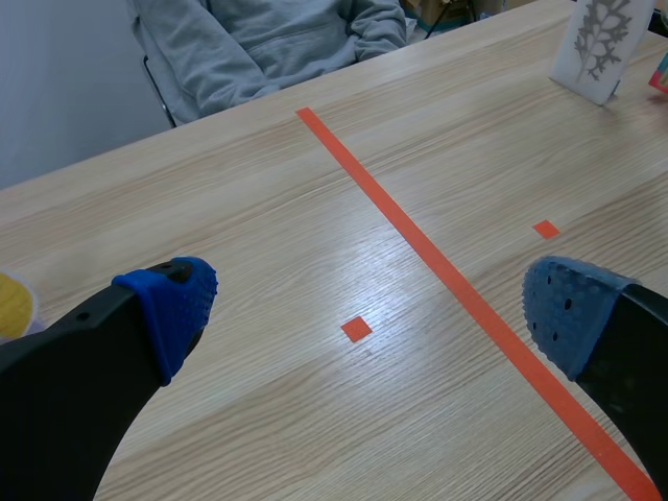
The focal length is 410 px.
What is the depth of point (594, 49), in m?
0.50
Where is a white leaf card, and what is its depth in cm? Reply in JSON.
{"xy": [604, 43], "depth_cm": 48.3}
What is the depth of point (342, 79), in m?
0.60
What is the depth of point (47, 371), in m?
0.06
